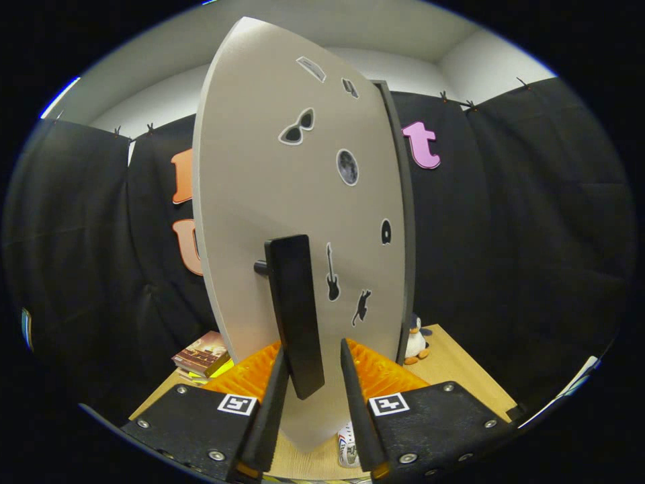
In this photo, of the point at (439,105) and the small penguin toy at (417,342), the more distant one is the point at (439,105).
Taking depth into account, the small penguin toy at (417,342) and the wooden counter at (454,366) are seven inches apart.
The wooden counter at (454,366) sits twenty-two inches from the camera.
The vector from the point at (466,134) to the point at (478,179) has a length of twelve inches.
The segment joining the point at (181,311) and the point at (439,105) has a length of seventy-two inches.
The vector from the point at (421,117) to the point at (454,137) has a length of nine inches.
